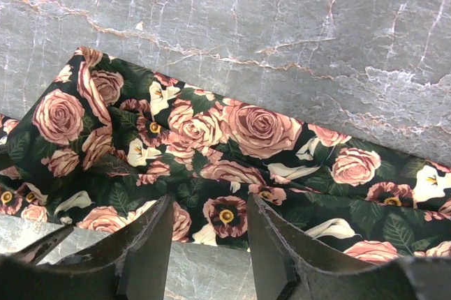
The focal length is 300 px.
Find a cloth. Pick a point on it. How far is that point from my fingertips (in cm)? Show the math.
Where the fingertips would meet: pixel (209, 202), depth ≈ 15.0 cm
Cloth: pixel (126, 136), depth ≈ 16.5 cm
Ahead = object depth - fingertip depth = 16.5 - 15.0 = 1.5 cm
Right of the fingertips ≈ -4.6 cm
Down from the fingertips ≈ -3.4 cm
Distance = √(ahead² + right² + down²) = √(1.5² + (-4.6)² + (-3.4)²) = 5.9 cm
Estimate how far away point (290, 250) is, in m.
0.082
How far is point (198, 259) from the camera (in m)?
0.165
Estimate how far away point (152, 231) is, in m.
0.097
